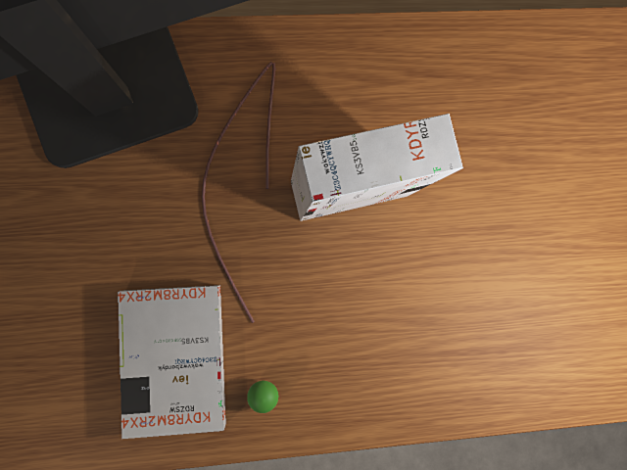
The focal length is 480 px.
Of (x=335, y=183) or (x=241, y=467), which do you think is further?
(x=241, y=467)

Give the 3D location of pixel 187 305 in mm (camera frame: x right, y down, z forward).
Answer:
(-171, 95, 652)

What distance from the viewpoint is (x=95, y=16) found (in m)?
0.50

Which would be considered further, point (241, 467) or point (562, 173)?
point (241, 467)

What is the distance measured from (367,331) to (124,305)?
13.36 inches

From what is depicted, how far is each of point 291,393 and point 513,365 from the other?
1.088 feet

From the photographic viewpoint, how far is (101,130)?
67.4 centimetres

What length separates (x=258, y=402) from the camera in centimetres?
63.8

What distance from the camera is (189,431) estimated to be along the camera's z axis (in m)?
0.64

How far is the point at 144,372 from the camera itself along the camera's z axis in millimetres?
642

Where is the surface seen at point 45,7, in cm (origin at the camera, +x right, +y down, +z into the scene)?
(-23.6, -20.0, 42.3)

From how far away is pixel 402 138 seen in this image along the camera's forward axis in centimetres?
50.2

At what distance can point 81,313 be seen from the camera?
66.6 cm

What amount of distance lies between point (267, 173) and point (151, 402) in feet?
1.15

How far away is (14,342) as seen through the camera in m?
0.66

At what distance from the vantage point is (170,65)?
68.8cm

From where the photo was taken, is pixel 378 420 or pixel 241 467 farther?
pixel 241 467

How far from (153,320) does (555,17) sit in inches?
29.88

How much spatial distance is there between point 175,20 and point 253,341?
1.404ft

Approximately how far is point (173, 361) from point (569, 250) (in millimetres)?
603

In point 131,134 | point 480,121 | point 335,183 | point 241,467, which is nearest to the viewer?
point 335,183

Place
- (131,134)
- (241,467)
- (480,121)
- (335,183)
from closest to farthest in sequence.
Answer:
1. (335,183)
2. (131,134)
3. (480,121)
4. (241,467)

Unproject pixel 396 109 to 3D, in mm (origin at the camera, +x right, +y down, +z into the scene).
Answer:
(124, -189, 723)
